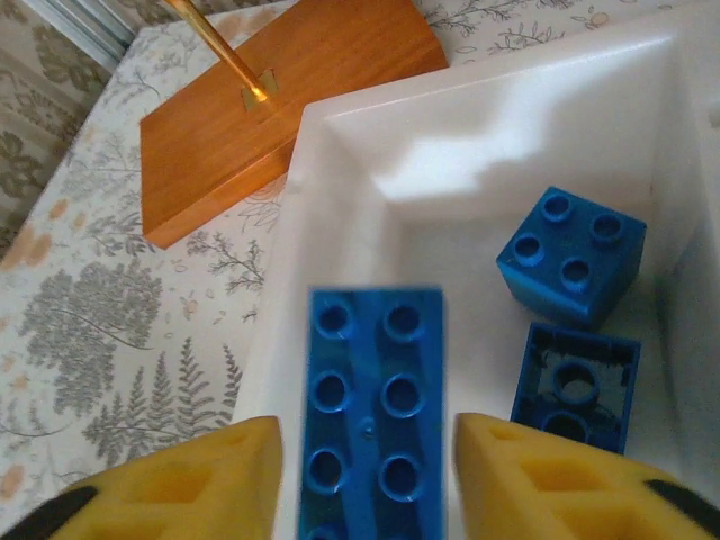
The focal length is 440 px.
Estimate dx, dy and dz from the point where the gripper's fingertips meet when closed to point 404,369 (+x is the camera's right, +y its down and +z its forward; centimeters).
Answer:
(0.7, -1.6, -0.7)

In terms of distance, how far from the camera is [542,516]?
5.5 centimetres

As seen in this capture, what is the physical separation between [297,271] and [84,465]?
21.2cm

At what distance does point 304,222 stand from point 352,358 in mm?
62

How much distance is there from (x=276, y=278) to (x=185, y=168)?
0.191 m

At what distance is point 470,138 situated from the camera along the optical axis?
0.486 ft

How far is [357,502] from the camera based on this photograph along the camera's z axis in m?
0.081

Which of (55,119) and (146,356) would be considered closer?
(146,356)

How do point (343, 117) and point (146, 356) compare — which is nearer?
point (343, 117)

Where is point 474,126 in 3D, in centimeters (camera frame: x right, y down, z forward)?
(3.6, -4.7, 14.2)

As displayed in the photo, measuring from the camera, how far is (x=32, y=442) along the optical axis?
0.277 meters

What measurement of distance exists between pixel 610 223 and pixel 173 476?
12.9 cm

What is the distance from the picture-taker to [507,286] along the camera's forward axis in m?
0.160

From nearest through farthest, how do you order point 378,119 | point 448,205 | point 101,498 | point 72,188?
point 101,498, point 378,119, point 448,205, point 72,188

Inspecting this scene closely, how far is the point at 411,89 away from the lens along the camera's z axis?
0.137 m

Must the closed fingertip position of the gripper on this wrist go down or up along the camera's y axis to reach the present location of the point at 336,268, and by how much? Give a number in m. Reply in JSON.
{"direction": "up", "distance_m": 0.036}

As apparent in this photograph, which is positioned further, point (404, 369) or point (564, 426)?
point (564, 426)

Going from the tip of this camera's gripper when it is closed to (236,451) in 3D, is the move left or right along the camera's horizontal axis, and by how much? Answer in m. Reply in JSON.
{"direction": "left", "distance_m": 0.023}

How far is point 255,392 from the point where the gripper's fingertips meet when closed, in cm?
4.0

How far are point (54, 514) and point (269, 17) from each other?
37.3 cm

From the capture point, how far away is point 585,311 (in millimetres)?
126

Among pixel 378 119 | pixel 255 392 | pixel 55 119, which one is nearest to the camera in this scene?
pixel 255 392

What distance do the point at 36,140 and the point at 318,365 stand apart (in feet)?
1.740

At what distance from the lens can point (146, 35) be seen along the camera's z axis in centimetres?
44.1

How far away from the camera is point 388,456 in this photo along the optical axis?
8.2 centimetres

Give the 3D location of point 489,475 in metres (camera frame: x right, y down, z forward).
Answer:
(0.020, 0.033, 0.070)

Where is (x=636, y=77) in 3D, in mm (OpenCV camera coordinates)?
(72, -51, 115)
